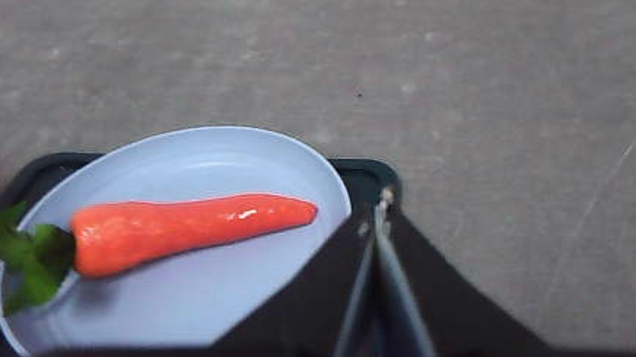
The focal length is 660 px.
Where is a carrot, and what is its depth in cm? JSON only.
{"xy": [188, 232], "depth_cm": 38.2}
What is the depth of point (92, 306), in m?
0.367
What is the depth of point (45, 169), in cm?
46.6
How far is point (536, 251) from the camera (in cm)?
39.9
